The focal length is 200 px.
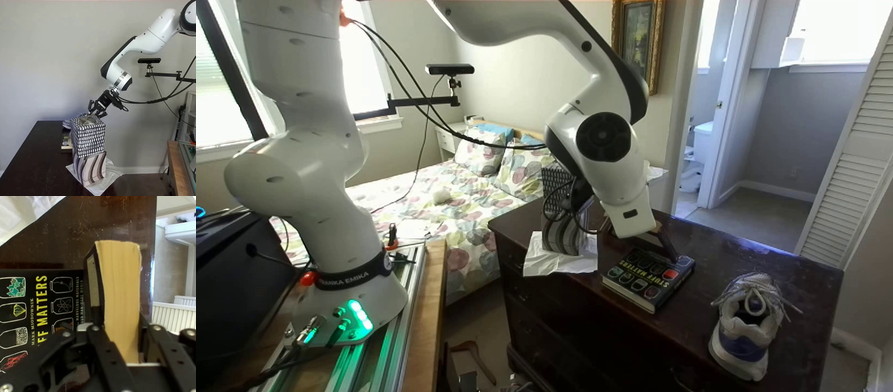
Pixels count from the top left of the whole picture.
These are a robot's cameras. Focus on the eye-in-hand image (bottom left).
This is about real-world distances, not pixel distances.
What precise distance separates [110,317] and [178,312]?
78.73 inches

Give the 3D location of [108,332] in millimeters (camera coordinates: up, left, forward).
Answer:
(-26, -7, 135)

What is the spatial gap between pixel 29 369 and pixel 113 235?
1.269 feet

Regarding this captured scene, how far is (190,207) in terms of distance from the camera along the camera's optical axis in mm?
1259

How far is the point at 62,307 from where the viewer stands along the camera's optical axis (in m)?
0.310

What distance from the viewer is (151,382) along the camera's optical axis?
88mm

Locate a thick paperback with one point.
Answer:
[122,285]

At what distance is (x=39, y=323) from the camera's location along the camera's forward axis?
0.923ft

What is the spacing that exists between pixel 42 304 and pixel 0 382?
0.206 m

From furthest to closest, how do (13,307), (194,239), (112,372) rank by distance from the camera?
(194,239) → (13,307) → (112,372)

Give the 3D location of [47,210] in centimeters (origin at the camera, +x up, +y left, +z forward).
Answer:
(12.8, 7.8, 30.2)

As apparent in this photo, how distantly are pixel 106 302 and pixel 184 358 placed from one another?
0.184 feet

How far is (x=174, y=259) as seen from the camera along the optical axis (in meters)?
2.860

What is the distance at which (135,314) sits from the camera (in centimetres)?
14.0

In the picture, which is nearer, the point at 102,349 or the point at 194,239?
the point at 102,349

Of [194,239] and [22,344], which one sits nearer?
[22,344]

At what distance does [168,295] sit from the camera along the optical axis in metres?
2.829

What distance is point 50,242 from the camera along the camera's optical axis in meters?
0.316
